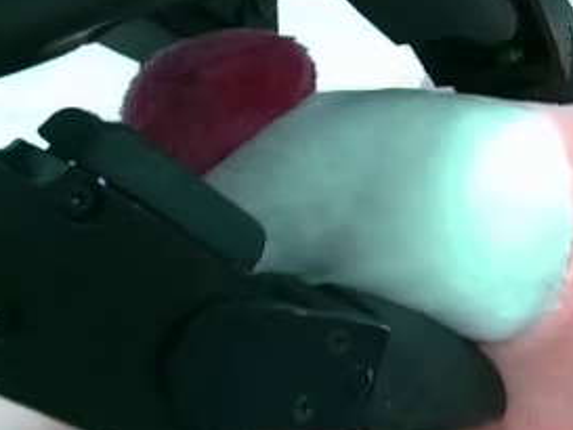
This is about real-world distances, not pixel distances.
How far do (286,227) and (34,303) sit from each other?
3.6 centimetres

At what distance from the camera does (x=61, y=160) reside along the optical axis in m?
0.087

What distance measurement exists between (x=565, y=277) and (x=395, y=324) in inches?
0.89

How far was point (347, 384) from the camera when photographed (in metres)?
0.101

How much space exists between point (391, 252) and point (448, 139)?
0.016m

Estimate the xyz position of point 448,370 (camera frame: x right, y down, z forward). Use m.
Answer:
(0.021, 0.020, 0.109)

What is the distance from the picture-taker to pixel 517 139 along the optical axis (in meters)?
0.106

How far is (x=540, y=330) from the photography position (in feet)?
0.352

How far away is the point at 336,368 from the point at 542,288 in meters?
0.028

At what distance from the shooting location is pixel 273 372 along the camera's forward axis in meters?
0.097

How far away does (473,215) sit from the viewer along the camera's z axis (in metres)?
0.103

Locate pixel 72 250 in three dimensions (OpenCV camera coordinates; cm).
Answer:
(-2.1, 0.3, 8.7)

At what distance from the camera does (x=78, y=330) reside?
89 millimetres

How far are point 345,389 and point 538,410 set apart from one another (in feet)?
0.097

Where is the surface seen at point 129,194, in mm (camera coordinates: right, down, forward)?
(-16, -2, 89)

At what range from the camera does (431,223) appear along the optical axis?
4.13 inches

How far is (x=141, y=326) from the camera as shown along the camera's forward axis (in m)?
0.092
